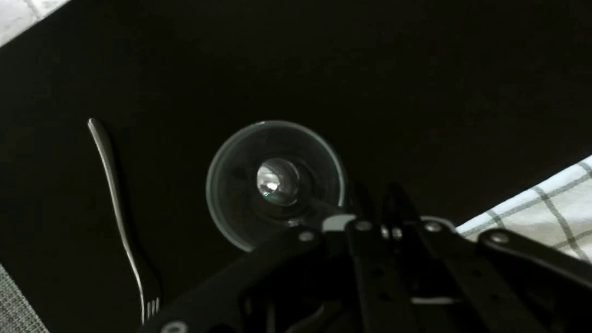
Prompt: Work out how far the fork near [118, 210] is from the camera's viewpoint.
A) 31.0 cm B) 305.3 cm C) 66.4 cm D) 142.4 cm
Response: A

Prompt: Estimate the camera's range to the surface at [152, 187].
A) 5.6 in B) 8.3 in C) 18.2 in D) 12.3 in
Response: D

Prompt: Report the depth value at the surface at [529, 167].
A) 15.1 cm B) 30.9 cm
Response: B

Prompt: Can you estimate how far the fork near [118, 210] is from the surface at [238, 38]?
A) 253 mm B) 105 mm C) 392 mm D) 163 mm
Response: D

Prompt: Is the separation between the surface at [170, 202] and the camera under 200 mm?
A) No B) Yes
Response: A

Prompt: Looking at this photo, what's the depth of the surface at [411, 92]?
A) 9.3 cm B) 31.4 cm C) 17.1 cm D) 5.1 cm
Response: B

